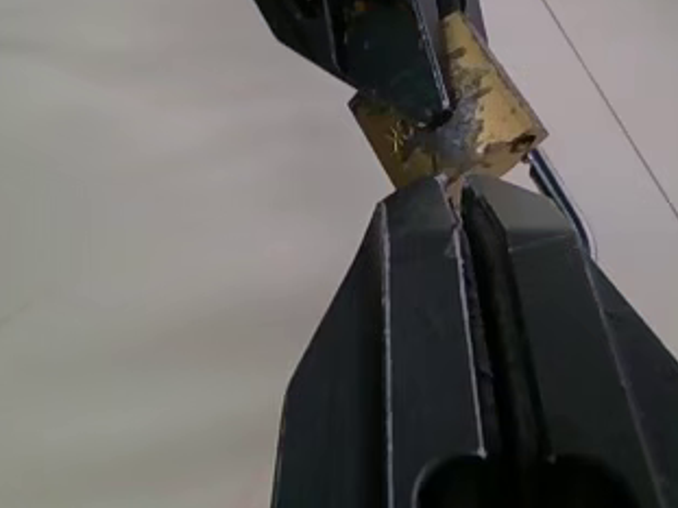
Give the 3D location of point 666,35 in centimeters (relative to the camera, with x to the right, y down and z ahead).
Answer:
(15.4, -10.2, 38.9)

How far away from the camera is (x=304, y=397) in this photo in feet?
0.218

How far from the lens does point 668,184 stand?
33.1 centimetres

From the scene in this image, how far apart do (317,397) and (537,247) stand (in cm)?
2.4

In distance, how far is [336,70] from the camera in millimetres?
132

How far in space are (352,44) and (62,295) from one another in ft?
0.472

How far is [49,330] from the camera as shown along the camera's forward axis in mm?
237

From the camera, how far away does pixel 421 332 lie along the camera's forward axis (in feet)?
0.220

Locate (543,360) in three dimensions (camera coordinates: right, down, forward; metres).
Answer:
(0.015, 0.008, 0.064)

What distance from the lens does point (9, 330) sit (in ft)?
0.770

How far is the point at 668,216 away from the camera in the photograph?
1.049ft

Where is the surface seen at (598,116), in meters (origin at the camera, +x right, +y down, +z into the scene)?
(0.107, -0.056, 0.345)

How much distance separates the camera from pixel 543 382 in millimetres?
63

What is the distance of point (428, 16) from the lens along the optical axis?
0.410 ft
